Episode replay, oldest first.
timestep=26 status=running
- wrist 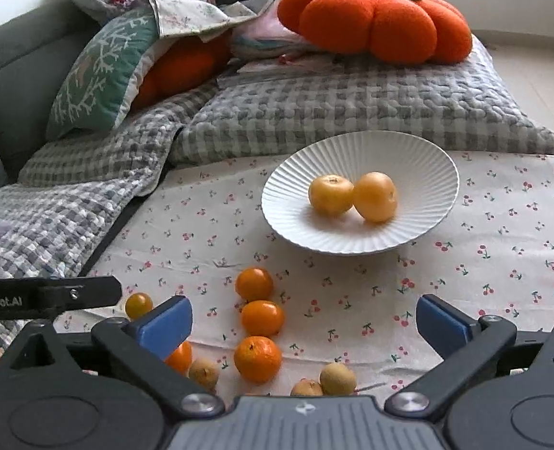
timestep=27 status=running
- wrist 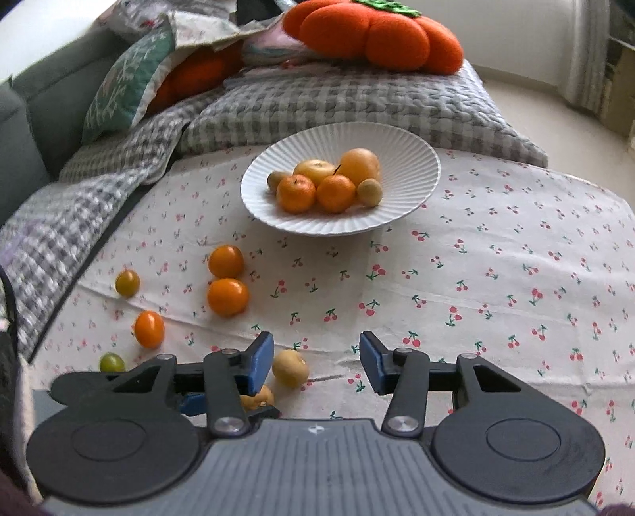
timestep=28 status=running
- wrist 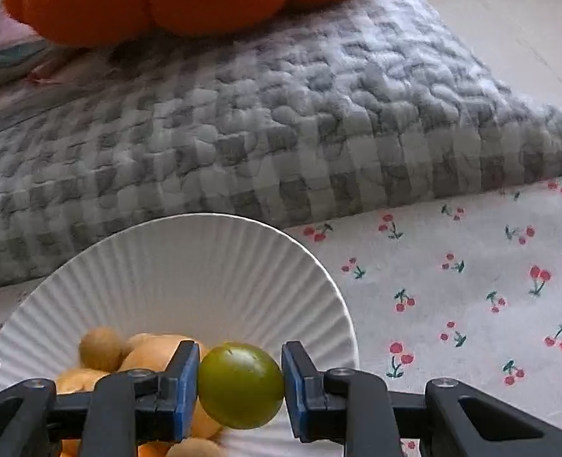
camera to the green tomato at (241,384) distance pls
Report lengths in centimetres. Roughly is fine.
12 cm
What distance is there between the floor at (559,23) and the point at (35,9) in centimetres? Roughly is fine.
139 cm
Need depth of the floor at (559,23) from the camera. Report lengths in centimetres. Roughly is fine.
114 cm
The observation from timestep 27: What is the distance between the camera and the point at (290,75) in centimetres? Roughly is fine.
48 cm
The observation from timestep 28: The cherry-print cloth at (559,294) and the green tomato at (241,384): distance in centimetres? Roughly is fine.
18 cm
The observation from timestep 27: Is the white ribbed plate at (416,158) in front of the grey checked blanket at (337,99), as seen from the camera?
yes
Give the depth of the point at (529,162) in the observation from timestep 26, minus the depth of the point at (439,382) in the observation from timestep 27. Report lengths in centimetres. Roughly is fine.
29 cm
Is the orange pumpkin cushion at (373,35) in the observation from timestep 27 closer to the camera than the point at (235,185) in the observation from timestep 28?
no
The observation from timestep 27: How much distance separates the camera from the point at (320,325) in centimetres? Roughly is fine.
23 cm
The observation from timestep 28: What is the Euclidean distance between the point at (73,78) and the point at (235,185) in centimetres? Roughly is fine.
25 cm
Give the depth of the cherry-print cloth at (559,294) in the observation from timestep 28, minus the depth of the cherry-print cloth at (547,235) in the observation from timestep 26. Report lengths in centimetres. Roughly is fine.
-9 cm
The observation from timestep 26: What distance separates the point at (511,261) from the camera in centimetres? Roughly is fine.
29 cm
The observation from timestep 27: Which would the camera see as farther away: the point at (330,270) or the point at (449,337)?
the point at (330,270)
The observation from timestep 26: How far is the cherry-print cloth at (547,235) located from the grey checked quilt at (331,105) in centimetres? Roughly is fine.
34 cm
